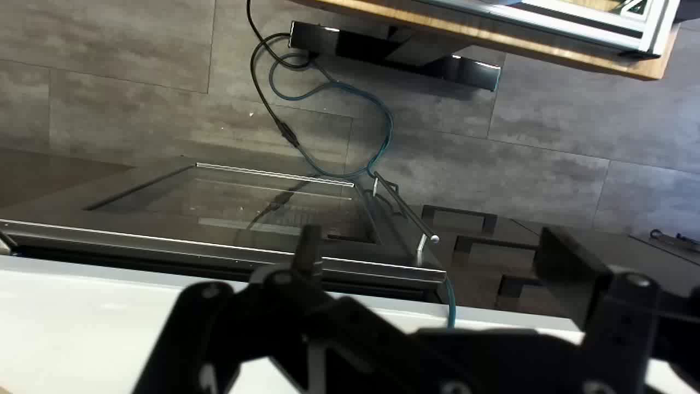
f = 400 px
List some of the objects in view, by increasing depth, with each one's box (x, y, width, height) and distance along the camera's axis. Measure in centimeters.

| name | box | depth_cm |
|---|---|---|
| wooden tabletop | [292, 0, 386, 80] | 62.0 |
| black metal table leg | [289, 21, 212, 70] | 119.2 |
| blue cable | [269, 53, 125, 125] | 128.9 |
| black power cable | [250, 33, 50, 116] | 130.4 |

